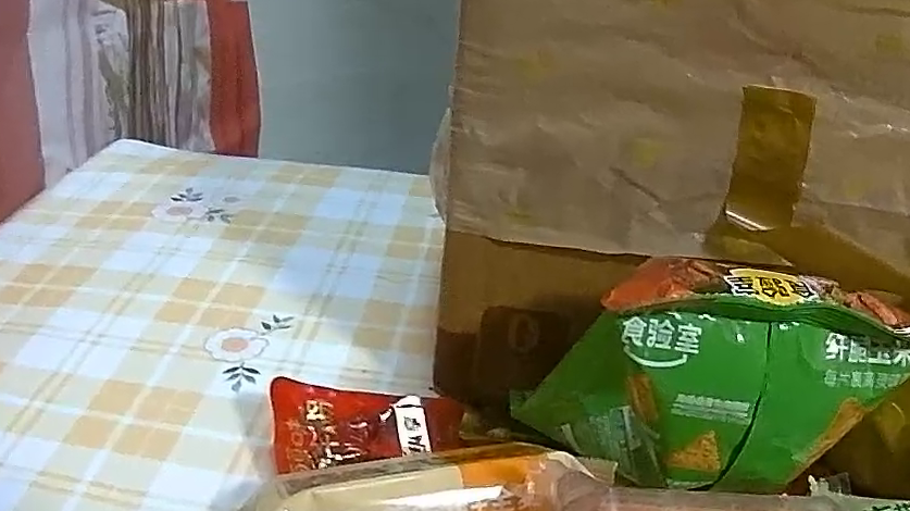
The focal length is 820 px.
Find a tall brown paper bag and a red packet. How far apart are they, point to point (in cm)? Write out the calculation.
Tall brown paper bag: at (755, 71), depth: about 24.5 cm
Red packet: at (341, 430), depth: about 32.0 cm
Gap across the image: about 19.2 cm
Depth gap = 32.0 - 24.5 = 7.5 cm
Total distance = sqrt(gap across the image^2 + depth gap^2) = sqrt(19.2^2 + 7.5^2) = 20.6 cm
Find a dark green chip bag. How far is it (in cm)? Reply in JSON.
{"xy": [722, 386], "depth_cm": 22.3}
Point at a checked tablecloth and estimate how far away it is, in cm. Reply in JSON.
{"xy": [26, 397], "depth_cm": 35.3}
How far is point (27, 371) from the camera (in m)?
0.371
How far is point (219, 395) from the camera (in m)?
0.359
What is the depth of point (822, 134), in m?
0.250
